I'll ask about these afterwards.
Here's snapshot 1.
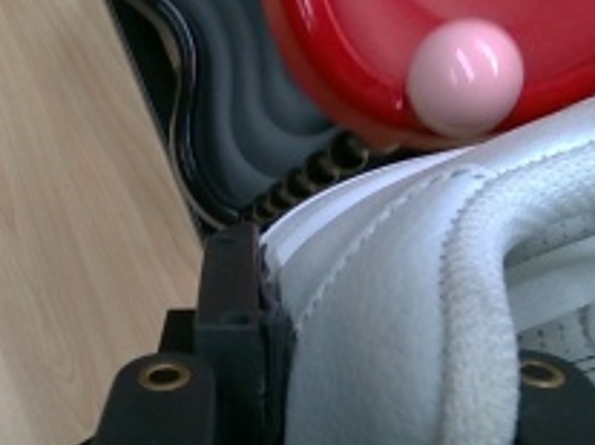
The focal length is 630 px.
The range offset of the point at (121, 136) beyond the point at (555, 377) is 41cm.
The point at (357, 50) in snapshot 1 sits 20cm from the camera.
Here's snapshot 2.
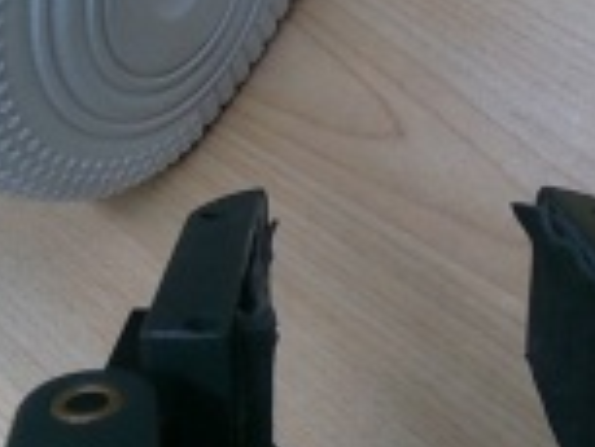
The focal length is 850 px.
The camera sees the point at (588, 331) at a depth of 8cm.
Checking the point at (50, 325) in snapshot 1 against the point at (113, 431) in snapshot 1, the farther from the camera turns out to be the point at (50, 325) in snapshot 1.
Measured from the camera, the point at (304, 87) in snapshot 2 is 17cm away.
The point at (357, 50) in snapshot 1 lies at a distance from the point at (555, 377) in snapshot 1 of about 14cm.
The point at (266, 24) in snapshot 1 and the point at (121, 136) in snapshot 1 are 15cm apart.
